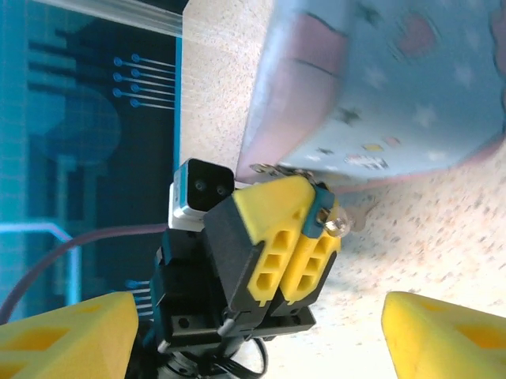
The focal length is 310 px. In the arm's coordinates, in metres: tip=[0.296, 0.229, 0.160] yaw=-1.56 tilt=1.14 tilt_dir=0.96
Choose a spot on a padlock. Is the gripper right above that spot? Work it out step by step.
Padlock: pixel (322, 212)
Going straight down, the gripper lands at: (504, 268)
Gap right in the picture ≈ -0.032 m
Gap up in the picture ≈ 0.030 m
Picture right, in the arm's axes = (cos(yaw), sin(yaw)) = (cos(-1.56), sin(-1.56)) = (0.011, -1.000)
Picture up, in the arm's axes = (-sin(yaw), cos(yaw)) = (1.000, 0.011)
Move = gap right · picture right + gap up · picture up = -0.032 · (0.011, -1.000) + 0.030 · (1.000, 0.011) = (0.030, 0.032) m
Target = tip + move = (0.296, 0.229) + (0.030, 0.032) = (0.326, 0.261) m
Distance to move = √(0.030² + 0.032²) = 0.044 m
Lined up (within 0.02 m)? 0.044 ≥ 0.02, so no
